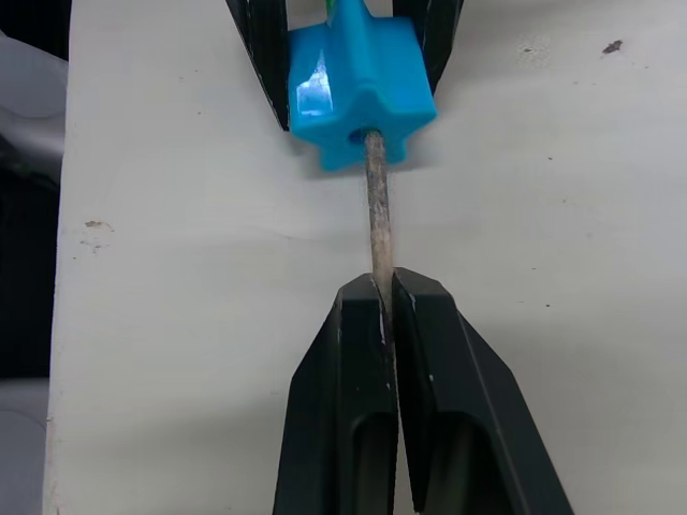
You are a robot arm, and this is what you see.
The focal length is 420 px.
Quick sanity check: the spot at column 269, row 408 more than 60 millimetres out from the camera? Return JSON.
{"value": true}
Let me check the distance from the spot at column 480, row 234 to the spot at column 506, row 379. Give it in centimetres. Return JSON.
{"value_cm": 4.4}
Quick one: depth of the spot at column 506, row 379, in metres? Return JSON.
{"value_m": 0.065}
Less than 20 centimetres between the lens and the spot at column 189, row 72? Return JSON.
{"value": true}
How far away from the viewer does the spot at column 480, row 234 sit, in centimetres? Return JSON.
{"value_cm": 10.1}
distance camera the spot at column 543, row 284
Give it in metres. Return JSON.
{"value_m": 0.097}
